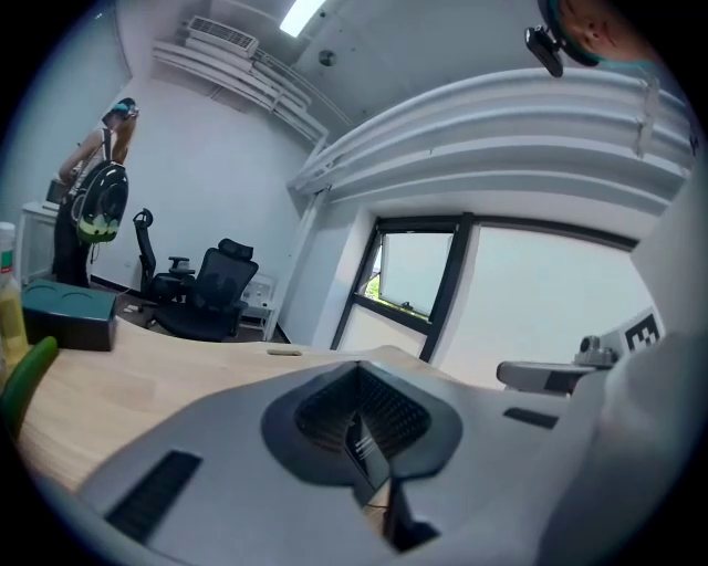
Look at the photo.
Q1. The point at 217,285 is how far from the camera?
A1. That's 1.18 metres.

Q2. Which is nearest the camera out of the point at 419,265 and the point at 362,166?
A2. The closer one is the point at 362,166.

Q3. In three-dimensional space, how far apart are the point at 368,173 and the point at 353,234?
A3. It comes to 0.60 metres.

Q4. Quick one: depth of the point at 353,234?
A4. About 1.55 metres from the camera.

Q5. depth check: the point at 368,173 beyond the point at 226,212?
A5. No

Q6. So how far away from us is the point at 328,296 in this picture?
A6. Its depth is about 1.51 metres.

